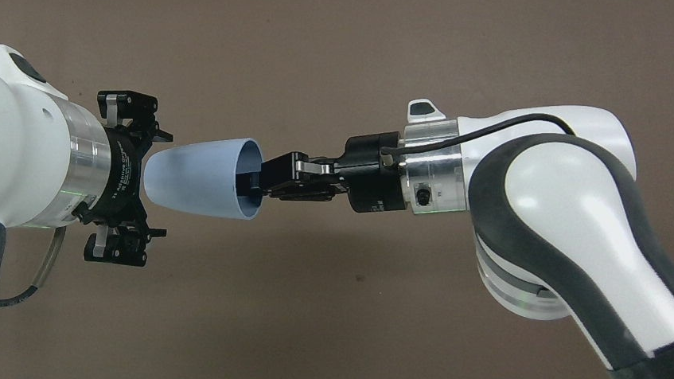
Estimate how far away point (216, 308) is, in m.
0.836
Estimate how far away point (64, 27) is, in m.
0.873
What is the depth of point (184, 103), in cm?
86.0
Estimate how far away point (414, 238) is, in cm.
84.2
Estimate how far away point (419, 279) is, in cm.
83.9
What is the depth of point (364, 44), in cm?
87.3
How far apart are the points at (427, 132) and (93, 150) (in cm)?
29.0
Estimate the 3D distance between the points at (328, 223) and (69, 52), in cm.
49.3
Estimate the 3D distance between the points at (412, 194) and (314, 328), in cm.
42.3
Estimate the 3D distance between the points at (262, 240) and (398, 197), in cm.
38.1
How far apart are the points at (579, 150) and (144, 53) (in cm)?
67.7
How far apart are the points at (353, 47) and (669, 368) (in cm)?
65.3
